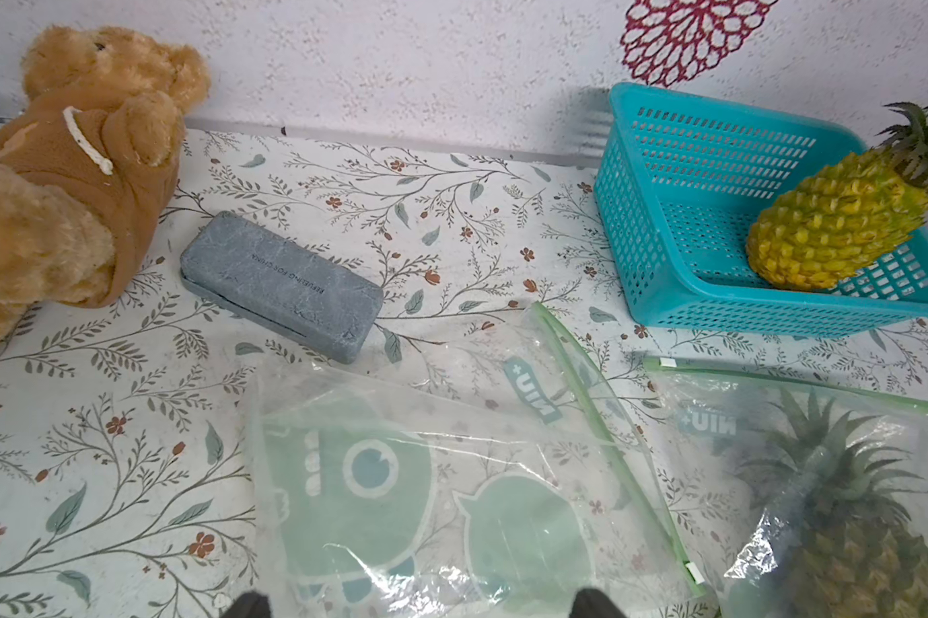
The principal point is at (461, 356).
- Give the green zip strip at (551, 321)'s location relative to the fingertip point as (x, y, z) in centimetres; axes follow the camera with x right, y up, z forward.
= (11.9, 8.5, 35.7)
